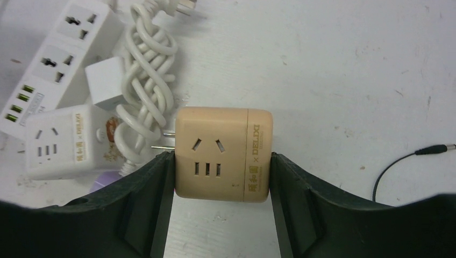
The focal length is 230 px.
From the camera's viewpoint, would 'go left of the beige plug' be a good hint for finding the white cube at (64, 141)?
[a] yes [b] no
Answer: a
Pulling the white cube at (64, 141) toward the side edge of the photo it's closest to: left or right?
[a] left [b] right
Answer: a
